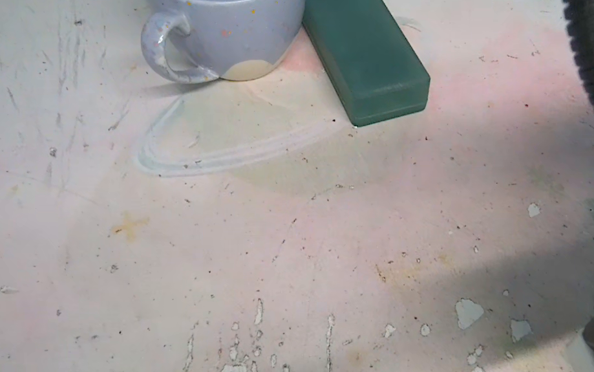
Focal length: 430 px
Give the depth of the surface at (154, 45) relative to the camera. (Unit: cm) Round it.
Approx. 32 cm

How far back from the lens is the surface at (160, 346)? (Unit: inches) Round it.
Approx. 11 in

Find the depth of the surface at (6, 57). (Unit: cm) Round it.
Approx. 42 cm

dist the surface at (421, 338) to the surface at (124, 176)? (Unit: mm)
Approx. 229 mm

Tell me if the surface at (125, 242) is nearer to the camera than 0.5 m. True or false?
True

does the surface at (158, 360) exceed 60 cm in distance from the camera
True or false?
False

